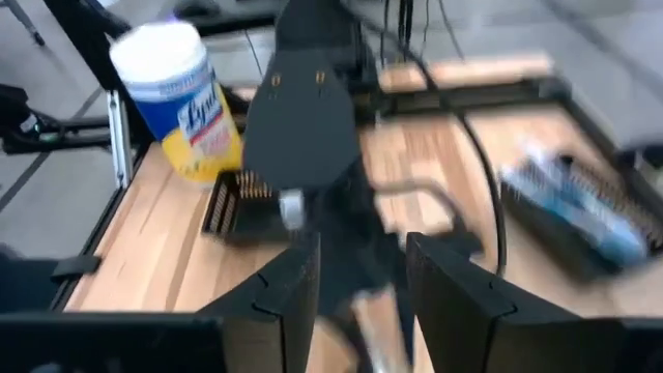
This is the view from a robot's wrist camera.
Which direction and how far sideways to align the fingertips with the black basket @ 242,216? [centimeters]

left 14

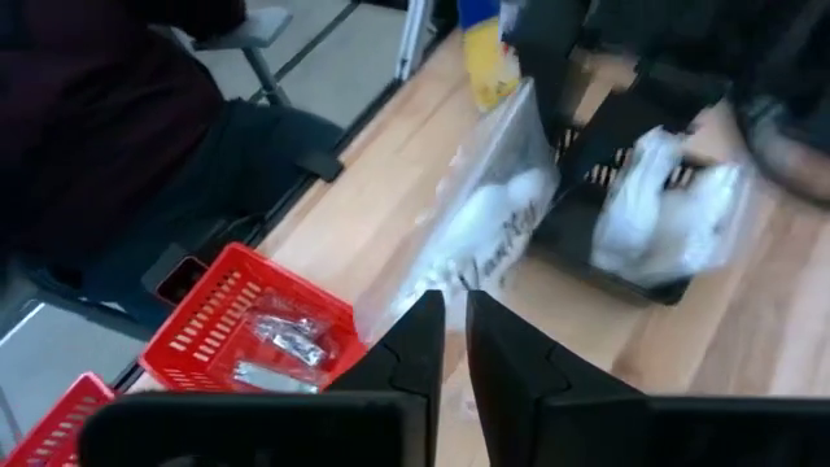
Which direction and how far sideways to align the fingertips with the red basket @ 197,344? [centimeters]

left 19

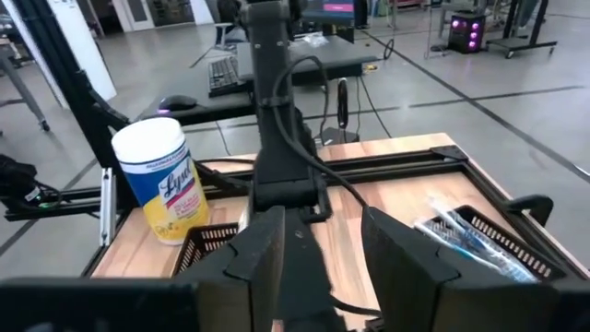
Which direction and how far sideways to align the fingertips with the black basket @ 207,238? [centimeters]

left 16

